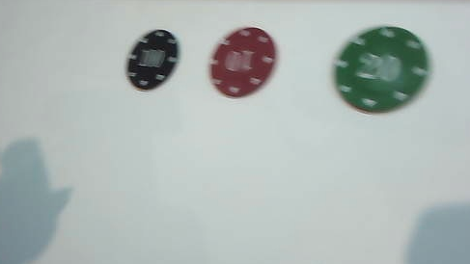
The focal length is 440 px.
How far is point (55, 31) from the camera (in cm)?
32.9
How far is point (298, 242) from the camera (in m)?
0.184
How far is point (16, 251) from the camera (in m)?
0.272
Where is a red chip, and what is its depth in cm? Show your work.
Position in the image: (244, 58)
Opposite edges: (226, 95), (259, 29)
Size in pixels = √((259 - 226)² + (95 - 29)²) = 74 px
Real size ≈ 3.8 cm
Depth = focal length · real size / size in pixels = 440 · 3.8 / 74 = 22.6 cm
